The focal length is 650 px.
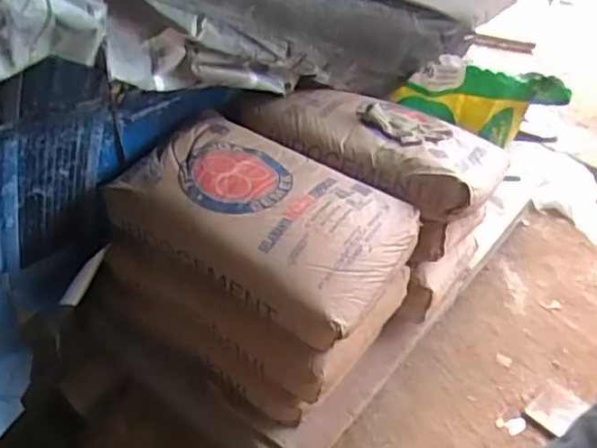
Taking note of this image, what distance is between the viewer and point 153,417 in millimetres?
1546

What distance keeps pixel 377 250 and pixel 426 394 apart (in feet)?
1.88

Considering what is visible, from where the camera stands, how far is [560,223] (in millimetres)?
2392

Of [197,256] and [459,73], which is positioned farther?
[459,73]

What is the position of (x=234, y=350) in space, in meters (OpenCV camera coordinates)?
(-0.127, 0.250, 1.293)

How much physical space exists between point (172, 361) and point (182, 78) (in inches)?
24.70

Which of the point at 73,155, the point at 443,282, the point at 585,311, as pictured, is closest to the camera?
the point at 73,155

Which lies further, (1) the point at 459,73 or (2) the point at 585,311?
(2) the point at 585,311

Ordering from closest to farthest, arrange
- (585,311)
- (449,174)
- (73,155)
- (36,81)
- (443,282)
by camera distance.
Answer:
(36,81)
(73,155)
(449,174)
(443,282)
(585,311)

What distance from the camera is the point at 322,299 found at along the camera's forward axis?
119.6 cm

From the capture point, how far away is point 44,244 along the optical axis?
1347 millimetres

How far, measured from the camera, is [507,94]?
71.79 inches

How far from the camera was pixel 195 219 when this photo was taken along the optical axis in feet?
4.13

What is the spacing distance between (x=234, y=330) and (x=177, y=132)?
0.49 m

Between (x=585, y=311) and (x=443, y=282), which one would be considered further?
(x=585, y=311)

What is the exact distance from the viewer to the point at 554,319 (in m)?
2.04

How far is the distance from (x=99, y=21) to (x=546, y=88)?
1.32m

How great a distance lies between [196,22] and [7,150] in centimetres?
40.7

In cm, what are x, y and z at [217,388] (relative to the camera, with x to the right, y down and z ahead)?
(-17.5, 35.4, 139.9)

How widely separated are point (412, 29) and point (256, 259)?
0.89 m

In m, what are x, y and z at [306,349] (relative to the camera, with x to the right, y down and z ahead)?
(0.015, 0.234, 1.227)

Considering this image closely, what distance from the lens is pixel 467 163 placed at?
4.936ft

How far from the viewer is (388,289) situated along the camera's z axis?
130.9cm
